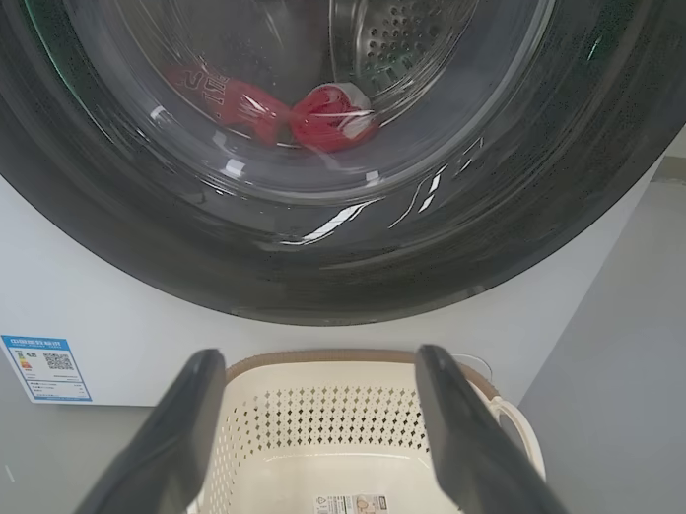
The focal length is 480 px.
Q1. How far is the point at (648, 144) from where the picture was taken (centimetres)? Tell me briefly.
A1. Somewhere near 33.3 centimetres.

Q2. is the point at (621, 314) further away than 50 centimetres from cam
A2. Yes

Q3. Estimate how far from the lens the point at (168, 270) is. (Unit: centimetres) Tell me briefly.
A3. 37.9 centimetres or so.

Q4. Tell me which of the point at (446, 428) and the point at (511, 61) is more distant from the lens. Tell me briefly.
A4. That's the point at (511, 61).

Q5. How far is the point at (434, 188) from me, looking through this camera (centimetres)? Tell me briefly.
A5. That's 36.8 centimetres.

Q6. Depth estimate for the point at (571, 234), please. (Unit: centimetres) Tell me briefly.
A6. That's 37.1 centimetres.

